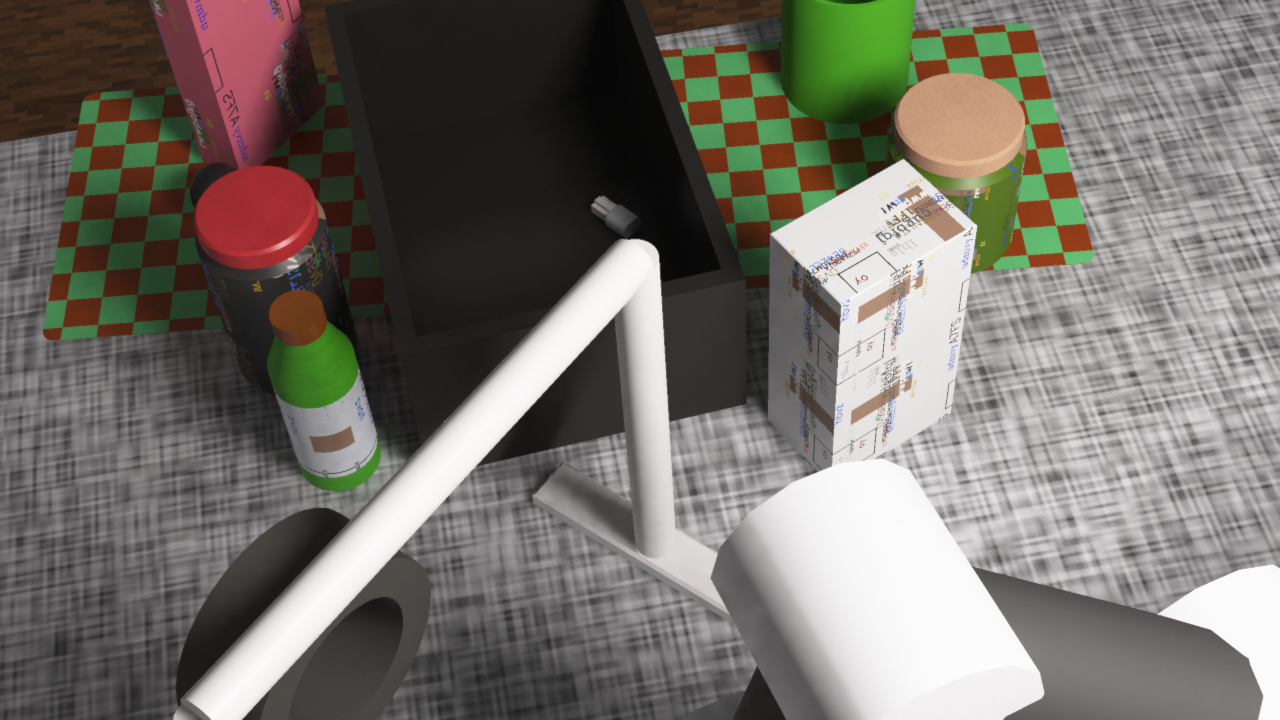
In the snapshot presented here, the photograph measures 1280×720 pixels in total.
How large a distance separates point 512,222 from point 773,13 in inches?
53.35

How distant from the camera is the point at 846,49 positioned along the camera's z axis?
1258 millimetres

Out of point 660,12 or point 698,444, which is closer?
point 698,444

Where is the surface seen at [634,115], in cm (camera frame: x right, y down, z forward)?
(-0.4, -16.7, 129.3)

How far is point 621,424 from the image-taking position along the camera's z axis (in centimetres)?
115.5

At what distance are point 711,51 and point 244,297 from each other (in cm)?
42.4

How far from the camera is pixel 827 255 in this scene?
1.014 m

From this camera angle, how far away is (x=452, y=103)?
1313 millimetres

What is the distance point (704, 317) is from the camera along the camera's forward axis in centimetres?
109.4

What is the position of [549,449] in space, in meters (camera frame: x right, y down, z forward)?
(-0.055, 0.055, 1.157)

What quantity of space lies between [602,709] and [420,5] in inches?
18.97

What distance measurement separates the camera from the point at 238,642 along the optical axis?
0.772m

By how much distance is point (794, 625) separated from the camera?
73.4cm

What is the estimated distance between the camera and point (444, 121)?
1324mm

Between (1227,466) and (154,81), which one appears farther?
(154,81)

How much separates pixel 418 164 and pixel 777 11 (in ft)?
4.358

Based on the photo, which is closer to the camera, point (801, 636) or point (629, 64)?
point (801, 636)
